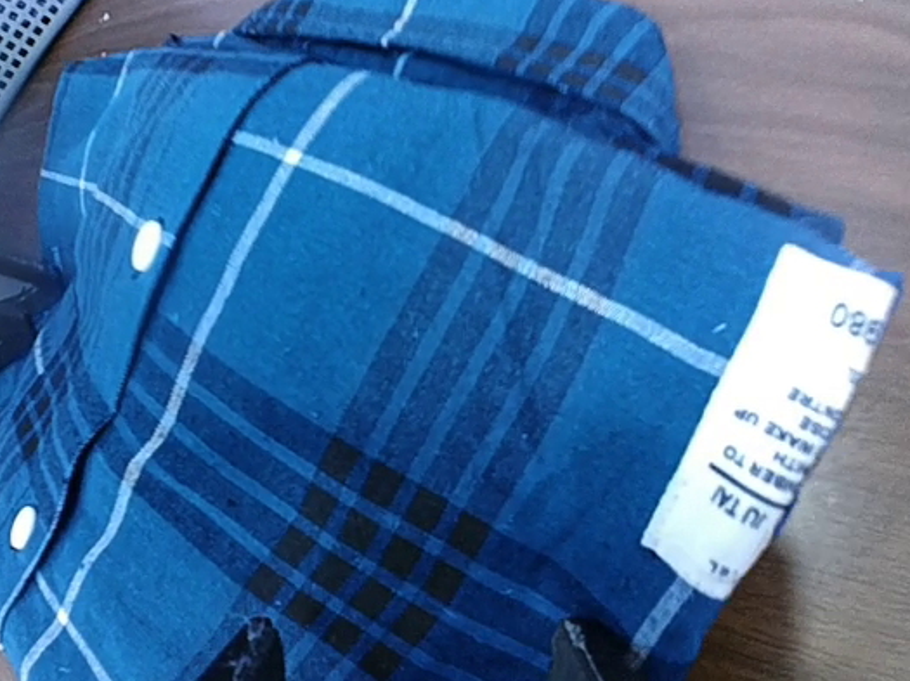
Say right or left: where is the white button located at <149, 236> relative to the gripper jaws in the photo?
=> left
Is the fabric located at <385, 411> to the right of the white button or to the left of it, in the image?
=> right
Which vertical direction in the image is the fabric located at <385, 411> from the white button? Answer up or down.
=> down
